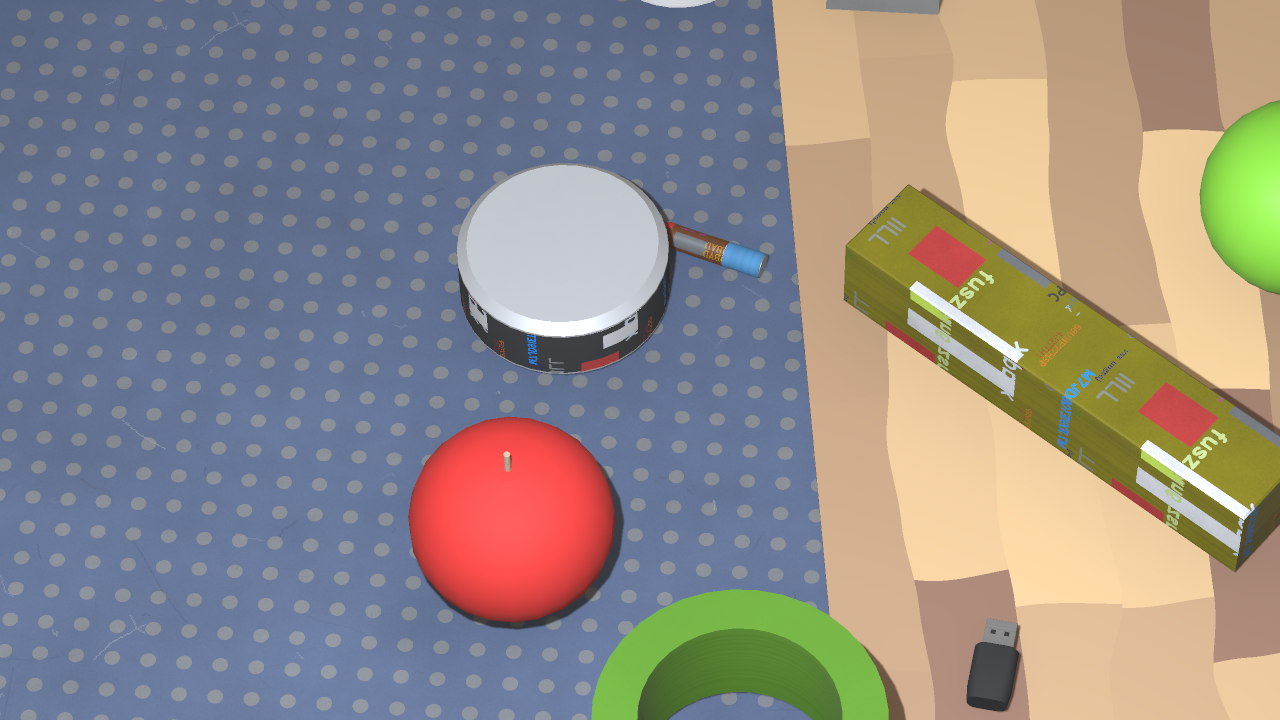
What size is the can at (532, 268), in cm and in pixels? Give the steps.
Physical size: about 8.4 cm
Edges: (458, 268), (669, 268)
Size in the image = 669 - 458 = 211 px
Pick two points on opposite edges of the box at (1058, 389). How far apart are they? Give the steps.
Physical size: about 5.4 cm
Edges: (1031, 429), (1107, 319)
Size in the image = sqrt((1107 - 1031)^2 + (429 - 319)^2) = 134 px
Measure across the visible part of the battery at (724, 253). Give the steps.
Physical size: about 4.3 cm
Edges: (667, 234), (764, 266)
Size in the image = sqrt((764 - 667)^2 + (266 - 234)^2) = 102 px
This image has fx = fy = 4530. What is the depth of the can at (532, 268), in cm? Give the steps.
Distance from the camera = focal length * physical size / size in the image = 4530 * 8.4 / 211 = 180.3 cm
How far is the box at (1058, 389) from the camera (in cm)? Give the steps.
Distance from the camera = focal length * physical size / size in the image = 4530 * 5.4 / 134 = 182.6 cm
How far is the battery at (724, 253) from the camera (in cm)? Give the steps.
Distance from the camera = focal length * physical size / size in the image = 4530 * 4.3 / 102 = 191.0 cm
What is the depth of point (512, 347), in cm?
180.7
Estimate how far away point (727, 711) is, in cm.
173.2
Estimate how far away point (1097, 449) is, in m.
1.77
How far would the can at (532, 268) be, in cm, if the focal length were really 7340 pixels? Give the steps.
Distance from the camera = focal length * physical size / size in the image = 7340 * 8.4 / 211 = 292.2 cm
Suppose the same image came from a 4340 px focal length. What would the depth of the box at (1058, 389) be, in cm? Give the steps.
Distance from the camera = focal length * physical size / size in the image = 4340 * 5.4 / 134 = 174.9 cm
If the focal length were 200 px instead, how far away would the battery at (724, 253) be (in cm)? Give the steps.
Distance from the camera = focal length * physical size / size in the image = 200 * 4.3 / 102 = 8.4 cm
